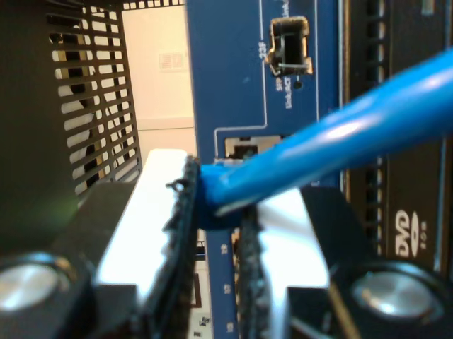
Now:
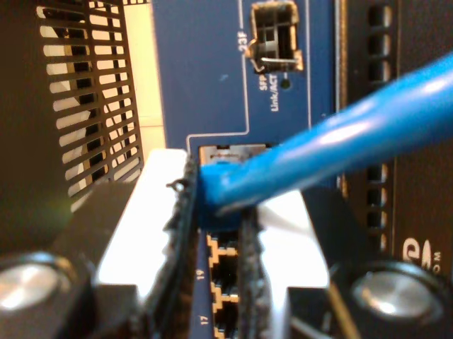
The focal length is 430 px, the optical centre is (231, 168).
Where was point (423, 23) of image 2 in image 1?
[410, 35]
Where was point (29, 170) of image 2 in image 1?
[40, 169]
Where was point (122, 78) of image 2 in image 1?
[120, 82]
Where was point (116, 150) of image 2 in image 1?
[116, 151]
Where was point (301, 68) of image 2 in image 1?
[310, 72]
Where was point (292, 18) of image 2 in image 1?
[304, 31]
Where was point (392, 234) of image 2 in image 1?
[386, 207]
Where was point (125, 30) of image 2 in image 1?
[123, 36]
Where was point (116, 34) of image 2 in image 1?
[114, 39]
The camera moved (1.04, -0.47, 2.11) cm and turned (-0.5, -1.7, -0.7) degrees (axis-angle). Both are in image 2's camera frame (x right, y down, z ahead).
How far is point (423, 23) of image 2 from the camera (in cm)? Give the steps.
In image 1: (410, 35)
Lens distortion: small
Corrected for the turn = (410, 35) rotated by (0.5, 1.7, 0.7) degrees = (427, 31)
Disparity in y = 31 - 23 = 8 px, too small to triangulate
Depth by eye ~ 8.9 cm
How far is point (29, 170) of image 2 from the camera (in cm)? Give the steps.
In image 1: (40, 169)
Lens distortion: small
Corrected for the turn = (40, 169) rotated by (0.5, 1.7, 0.7) degrees = (55, 163)
Disparity in x = 55 - 29 = 26 px
Pixels from centre = 55 - 231 = -176 px
Depth = (focal length * move right - pixels from centre * move ahead) / disparity = (430 * 1.04 - (-176) * 2.11) / 26 = (447.2 - (-371.36)) / 26 = 818.56 / 26 = 31.5 cm
